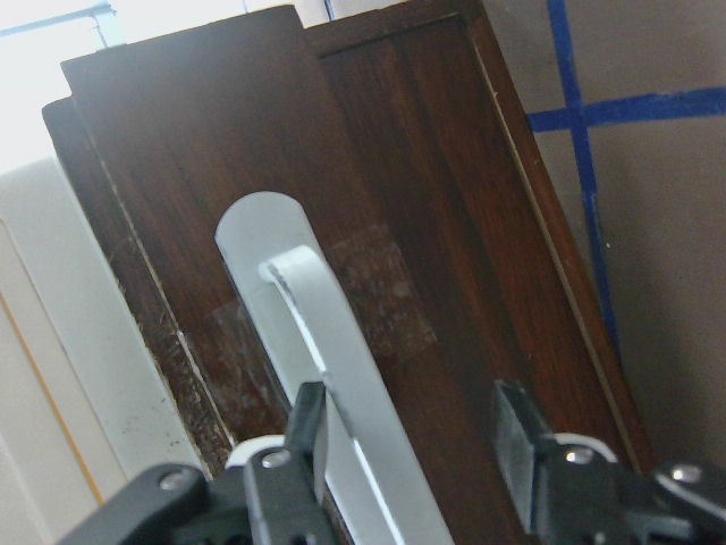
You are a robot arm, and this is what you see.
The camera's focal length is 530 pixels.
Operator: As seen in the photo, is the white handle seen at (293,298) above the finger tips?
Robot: yes
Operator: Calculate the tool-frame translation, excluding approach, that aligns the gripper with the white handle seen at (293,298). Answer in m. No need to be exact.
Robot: 0.04 m left; 0.03 m up
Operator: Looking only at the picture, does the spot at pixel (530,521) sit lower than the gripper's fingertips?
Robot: yes
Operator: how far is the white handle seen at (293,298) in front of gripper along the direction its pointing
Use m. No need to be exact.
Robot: 0.01 m
